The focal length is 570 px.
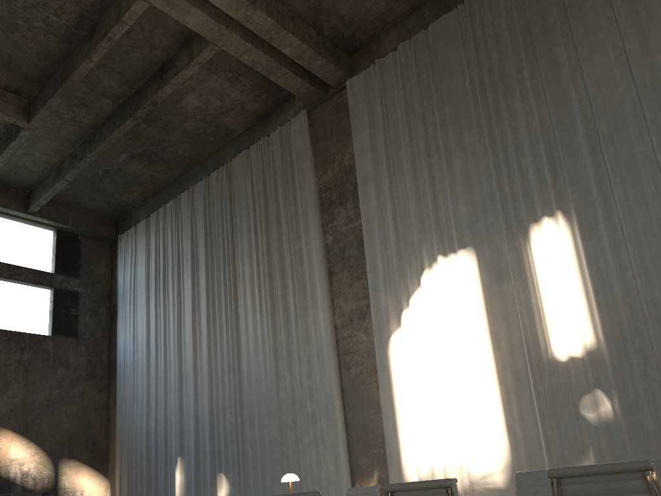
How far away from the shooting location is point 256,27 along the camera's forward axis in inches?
412

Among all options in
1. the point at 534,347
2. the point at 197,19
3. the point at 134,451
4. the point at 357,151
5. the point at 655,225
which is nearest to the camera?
the point at 655,225

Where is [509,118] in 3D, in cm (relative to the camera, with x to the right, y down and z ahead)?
(273, -194, 899)

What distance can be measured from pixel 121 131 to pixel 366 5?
18.8ft

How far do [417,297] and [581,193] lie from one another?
2871 millimetres

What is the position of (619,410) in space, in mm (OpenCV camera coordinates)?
(3574, 1997, 6801)

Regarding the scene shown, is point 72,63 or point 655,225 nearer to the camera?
point 655,225

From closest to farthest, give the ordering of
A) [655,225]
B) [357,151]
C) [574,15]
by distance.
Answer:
[655,225] < [574,15] < [357,151]

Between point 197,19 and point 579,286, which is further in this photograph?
point 197,19

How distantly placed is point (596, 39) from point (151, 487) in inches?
495

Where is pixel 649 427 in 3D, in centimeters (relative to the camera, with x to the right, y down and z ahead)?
(380, 213, 655)

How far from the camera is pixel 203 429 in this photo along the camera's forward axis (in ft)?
39.7

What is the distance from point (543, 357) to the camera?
760 cm

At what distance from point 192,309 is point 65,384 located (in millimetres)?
4507

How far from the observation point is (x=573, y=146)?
8206 mm

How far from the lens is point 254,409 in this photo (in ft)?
36.7

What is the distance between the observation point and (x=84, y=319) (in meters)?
15.8

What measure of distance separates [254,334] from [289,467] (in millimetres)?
2873

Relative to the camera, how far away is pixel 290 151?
12434 millimetres

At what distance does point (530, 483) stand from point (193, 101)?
1095 centimetres

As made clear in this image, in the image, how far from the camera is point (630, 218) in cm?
738

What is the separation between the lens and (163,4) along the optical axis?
9.85 meters

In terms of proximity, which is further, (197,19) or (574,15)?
(197,19)
